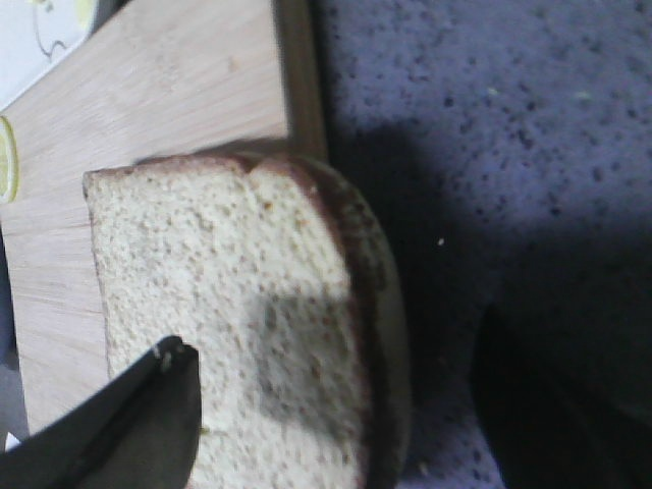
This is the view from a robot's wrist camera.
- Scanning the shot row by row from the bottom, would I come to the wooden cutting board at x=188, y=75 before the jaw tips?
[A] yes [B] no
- [B] no
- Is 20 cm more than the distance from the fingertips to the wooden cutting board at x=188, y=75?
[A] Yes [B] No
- [A] Yes
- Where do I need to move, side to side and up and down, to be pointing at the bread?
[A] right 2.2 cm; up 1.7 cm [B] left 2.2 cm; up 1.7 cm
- [B] left 2.2 cm; up 1.7 cm
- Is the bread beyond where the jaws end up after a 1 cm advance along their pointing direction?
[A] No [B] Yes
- [B] Yes
